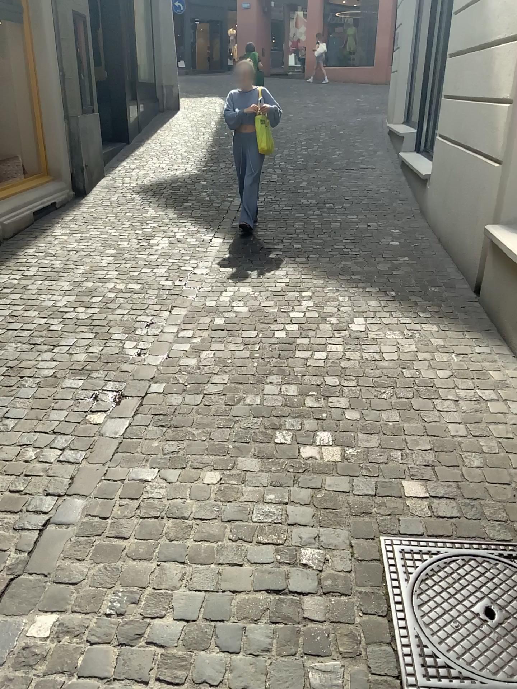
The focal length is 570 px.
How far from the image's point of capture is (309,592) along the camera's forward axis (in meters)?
1.81

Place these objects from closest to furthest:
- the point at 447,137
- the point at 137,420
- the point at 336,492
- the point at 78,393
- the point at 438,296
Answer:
the point at 336,492 → the point at 137,420 → the point at 78,393 → the point at 438,296 → the point at 447,137

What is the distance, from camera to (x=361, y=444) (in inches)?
101

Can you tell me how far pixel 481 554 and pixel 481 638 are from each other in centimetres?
32

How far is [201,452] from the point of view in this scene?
252 cm

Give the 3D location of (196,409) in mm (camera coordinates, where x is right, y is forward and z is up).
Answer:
(-303, 2850, -359)

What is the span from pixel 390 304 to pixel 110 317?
1954 millimetres

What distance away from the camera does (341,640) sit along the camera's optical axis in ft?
5.46

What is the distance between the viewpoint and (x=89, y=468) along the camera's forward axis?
2.42m

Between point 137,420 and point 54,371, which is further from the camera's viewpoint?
point 54,371

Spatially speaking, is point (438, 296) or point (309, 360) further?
point (438, 296)

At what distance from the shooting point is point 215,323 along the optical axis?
3822mm

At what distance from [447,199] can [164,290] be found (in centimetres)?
258

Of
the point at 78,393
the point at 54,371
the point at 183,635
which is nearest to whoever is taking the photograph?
the point at 183,635

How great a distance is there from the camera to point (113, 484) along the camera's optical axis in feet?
7.60

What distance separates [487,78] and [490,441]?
2.98m

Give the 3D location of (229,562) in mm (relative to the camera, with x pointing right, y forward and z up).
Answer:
(-96, 1927, -759)

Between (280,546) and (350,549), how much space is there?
0.24 m

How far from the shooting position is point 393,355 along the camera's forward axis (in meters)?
3.35

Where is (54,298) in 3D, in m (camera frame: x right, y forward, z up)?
(-1.50, 4.22, 0.28)

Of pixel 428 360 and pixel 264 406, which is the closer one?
pixel 264 406

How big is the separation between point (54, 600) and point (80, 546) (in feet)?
0.74

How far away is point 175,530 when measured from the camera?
2074 millimetres
